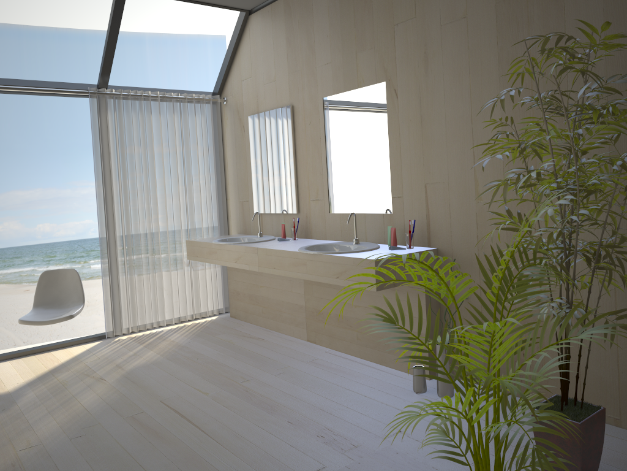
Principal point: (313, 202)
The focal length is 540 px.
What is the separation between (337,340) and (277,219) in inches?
48.2

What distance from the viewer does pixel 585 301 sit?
2.60m

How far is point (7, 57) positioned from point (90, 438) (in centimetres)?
1305

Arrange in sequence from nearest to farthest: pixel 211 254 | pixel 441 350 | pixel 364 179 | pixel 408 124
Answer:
pixel 441 350, pixel 408 124, pixel 364 179, pixel 211 254

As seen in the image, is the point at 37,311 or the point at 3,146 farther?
the point at 3,146

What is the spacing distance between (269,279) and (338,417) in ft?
6.17

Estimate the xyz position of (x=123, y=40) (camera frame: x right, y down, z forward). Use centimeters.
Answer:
(-501, -429, 1429)

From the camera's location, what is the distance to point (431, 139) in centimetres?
326

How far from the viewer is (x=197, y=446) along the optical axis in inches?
101

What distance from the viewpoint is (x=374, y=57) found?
11.8 ft

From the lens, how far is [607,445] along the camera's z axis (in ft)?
7.71

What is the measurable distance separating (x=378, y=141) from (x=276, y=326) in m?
1.84

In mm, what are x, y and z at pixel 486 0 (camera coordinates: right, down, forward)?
(929, -1083, 2911)

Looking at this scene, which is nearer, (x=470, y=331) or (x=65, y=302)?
(x=470, y=331)

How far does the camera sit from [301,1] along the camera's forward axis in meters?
4.18

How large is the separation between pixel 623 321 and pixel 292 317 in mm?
2459

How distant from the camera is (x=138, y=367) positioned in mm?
3785

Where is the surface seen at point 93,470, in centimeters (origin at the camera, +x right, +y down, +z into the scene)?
(-97, 118, 239)

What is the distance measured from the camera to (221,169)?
5.16 metres

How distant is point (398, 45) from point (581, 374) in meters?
2.13

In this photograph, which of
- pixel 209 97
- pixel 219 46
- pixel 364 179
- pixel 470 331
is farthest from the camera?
pixel 219 46

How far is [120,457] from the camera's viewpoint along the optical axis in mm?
2493
